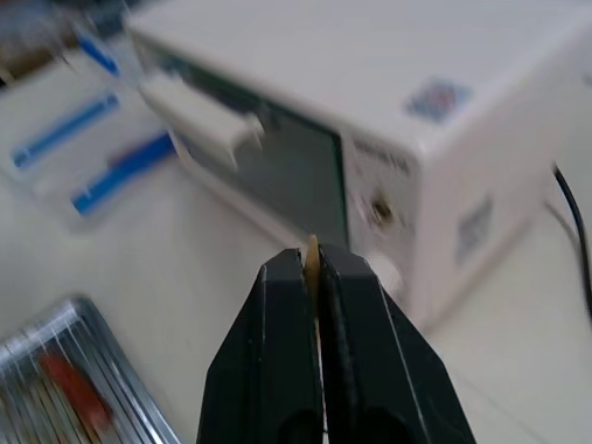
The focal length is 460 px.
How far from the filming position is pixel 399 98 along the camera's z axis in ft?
0.776

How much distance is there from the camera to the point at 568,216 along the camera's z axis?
40.1 cm

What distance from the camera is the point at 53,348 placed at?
0.406 meters

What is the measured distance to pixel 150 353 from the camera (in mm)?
395

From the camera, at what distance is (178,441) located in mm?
343

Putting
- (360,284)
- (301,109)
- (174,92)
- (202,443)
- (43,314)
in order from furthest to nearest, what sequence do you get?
1. (43,314)
2. (174,92)
3. (301,109)
4. (360,284)
5. (202,443)

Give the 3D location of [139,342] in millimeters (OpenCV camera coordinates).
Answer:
(-138, 107, 404)

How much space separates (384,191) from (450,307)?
16.3 centimetres

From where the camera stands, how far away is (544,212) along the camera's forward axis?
409mm

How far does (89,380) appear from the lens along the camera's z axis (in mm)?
381

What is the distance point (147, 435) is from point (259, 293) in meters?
0.332

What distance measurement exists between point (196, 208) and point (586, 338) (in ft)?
1.224

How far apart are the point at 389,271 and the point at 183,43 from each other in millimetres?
220

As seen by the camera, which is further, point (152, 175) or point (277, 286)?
point (152, 175)

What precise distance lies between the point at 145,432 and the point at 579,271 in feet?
1.199

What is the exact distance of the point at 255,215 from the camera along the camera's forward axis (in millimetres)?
444

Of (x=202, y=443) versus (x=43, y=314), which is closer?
(x=202, y=443)

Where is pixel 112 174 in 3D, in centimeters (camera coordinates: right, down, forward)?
(-19.9, -5.1, 49.7)

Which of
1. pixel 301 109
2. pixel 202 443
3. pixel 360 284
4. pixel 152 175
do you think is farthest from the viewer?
pixel 152 175

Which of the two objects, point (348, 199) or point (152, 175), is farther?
point (152, 175)

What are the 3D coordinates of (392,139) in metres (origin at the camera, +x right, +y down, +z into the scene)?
(0.046, -0.039, 0.221)

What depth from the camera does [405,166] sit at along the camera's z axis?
8.83 inches

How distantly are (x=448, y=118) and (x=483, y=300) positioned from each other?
20.2 centimetres
